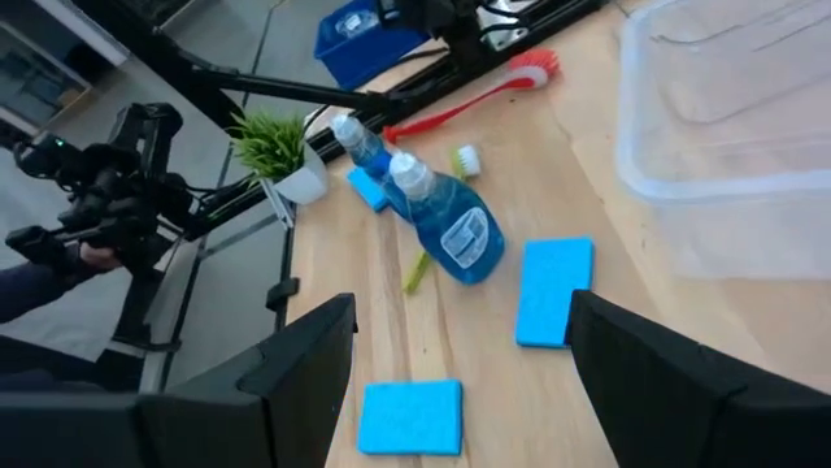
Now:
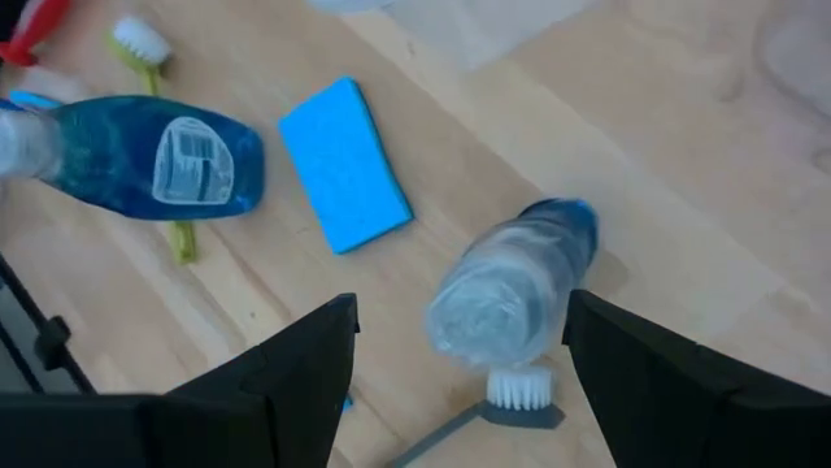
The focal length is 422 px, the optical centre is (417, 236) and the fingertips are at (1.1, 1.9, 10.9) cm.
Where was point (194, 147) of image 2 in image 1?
[475, 227]
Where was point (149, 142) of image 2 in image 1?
[461, 210]
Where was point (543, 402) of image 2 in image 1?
out of view
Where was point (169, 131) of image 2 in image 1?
[471, 211]
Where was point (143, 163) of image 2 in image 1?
[451, 219]
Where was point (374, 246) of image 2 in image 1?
[544, 352]
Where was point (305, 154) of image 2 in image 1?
[533, 268]
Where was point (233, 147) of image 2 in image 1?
[491, 240]
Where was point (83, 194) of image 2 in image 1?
[416, 215]
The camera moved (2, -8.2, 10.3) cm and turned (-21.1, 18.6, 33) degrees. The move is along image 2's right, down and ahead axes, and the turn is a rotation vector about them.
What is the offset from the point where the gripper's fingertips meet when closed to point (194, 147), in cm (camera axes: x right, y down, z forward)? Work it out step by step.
Match in image 1: (475, 227)
Lens distortion: small
With the camera's turn undone = (475, 227) rotated by (21.1, -18.6, -33) degrees = (278, 76)
Disparity in x = 278 − 194 = 84 px
Pixels from centre = 278 − 417 = -139 px
Depth = (focal length × move right − pixels from centre × move ahead) / disparity = (422 × 2 − (-139) × 10.3) / 84 = (844 − (-1431.7)) / 84 = 2275.7 / 84 = 27.1 cm
Right of the camera ≈ -14.6 cm
Down from the camera ≈ -5.7 cm
Offset = (right, down, depth) − fingertips = (-14.6, -5.7, 27.1) − (1.1, 1.9, 10.9) = (-15.7, -7.6, 16.2) cm
Is that point where the fingertips would close? no
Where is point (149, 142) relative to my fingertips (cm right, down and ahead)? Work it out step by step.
Match in image 1: (461, 210)
Lens distortion: small
With the camera's turn undone = (461, 210) rotated by (21.1, -18.6, -33) degrees = (253, 66)
Disparity in x = 253 − 149 = 104 px
Pixels from centre = 253 − 417 = -164 px
Depth = (focal length × move right − pixels from centre × move ahead) / disparity = (422 × 2 − (-164) × 10.3) / 104 = (844 − (-1689.2)) / 104 = 2533.2 / 104 = 24.4 cm
Right of the camera ≈ -15.7 cm
Down from the camera ≈ -5.5 cm
Offset = (right, down, depth) − fingertips = (-15.7, -5.5, 24.4) − (1.1, 1.9, 10.9) = (-16.8, -7.4, 13.5) cm
Is that point where the fingertips would close? no
